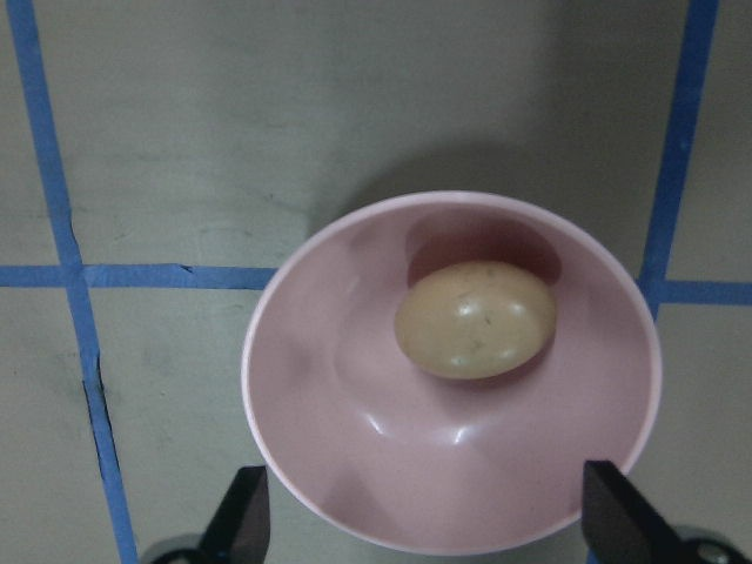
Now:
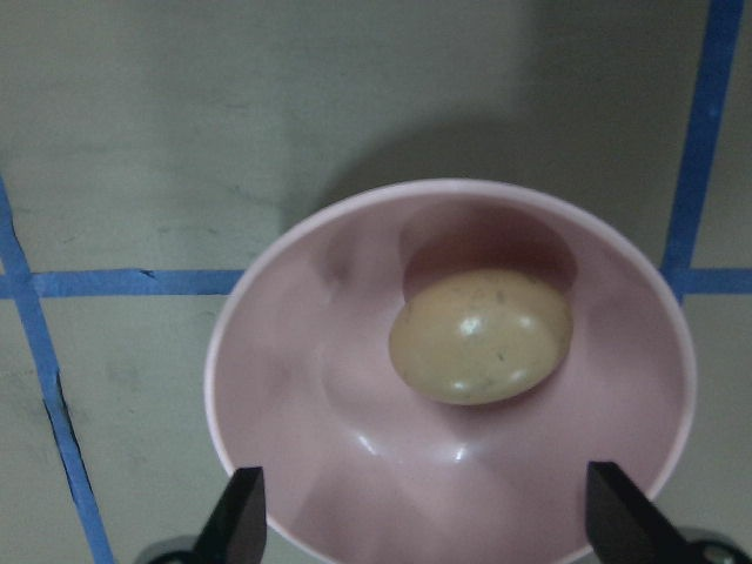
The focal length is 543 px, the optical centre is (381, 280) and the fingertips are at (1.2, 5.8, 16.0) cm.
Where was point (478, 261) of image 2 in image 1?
[475, 257]
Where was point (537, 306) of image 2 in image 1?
[525, 293]
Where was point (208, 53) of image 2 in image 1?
[254, 81]
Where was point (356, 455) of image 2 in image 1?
[366, 436]
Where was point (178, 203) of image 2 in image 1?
[218, 208]
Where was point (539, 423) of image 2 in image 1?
[527, 403]
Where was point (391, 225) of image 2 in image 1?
[403, 228]
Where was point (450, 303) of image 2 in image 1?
[449, 288]
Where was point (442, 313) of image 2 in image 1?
[442, 296]
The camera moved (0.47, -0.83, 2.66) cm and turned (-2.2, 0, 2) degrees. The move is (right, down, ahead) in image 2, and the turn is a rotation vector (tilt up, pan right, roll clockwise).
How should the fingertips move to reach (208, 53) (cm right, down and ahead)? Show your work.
Match in image 1: (254, 81)
Lens distortion: small
Without the rotation = (254, 81) rotated by (2.2, 0, -2) degrees = (245, 62)
Shift in x = 245 − 208 = 37 px
Pixels from centre = 245 − 381 = -136 px
Depth = (focal length × move right − pixels from centre × move ahead) ÷ shift = (543 × 0.47 − (-136) × 2.66) ÷ 37 = (255.21 − (-361.76)) ÷ 37 = 616.97 ÷ 37 = 16.7 cm
Right of the camera = (x − centre x) × depth ÷ focal length = (208 − 381) × 16.7 ÷ 543 = -5.3 cm
Down from the camera = (y − centre y) × depth ÷ focal length = (53 − 280) × 16.7 ÷ 543 = -7.0 cm
Offset = (right, down, depth) − fingertips = (-5.3, -7.0, 16.7) − (1.2, 5.8, 16.0) = (-6.5, -12.8, 0.7) cm
Would closing now pinch that exact spot? no
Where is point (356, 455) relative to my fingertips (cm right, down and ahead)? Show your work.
Match in image 1: (366, 436)
Lens distortion: small
Without the rotation = (366, 436) rotated by (2.2, 0, -2) degrees = (371, 414)
Shift in y = 414 − 455 = -41 px
Pixels from centre = 414 − 280 = 134 px
Depth = (focal length × move down − pixels from centre × move ahead) ÷ shift = (543 × (-0.83) − 134 × 2.66) ÷ (-41) = (-450.69 − 356.44) ÷ (-41) = -807.13 ÷ (-41) = 19.7 cm
Right of the camera = (x − centre x) × depth ÷ focal length = (356 − 381) × 19.7 ÷ 543 = -0.9 cm
Down from the camera = (y − centre y) × depth ÷ focal length = (455 − 280) × 19.7 ÷ 543 = 6.3 cm
Offset = (right, down, depth) − fingertips = (-0.9, 6.3, 19.7) − (1.2, 5.8, 16.0) = (-2.1, 0.5, 3.7) cm
Would closing now pinch that exact spot? no
